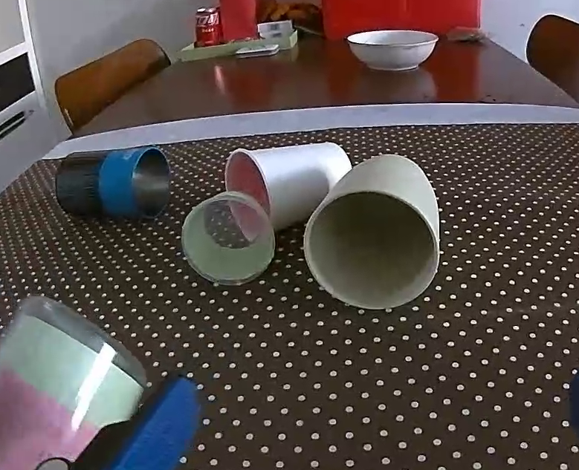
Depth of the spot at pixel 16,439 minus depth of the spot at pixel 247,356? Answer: About -4.9 in.
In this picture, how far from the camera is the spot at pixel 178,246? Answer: About 15.4 in.
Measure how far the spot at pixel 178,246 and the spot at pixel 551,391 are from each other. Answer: About 12.1 in.
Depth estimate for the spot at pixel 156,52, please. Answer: About 46.8 in.
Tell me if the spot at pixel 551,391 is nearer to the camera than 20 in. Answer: Yes.
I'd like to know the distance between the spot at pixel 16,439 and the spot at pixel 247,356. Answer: About 6.1 in.
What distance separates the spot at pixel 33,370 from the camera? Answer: About 6.6 in.
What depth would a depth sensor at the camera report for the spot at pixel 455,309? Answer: About 11.1 in.
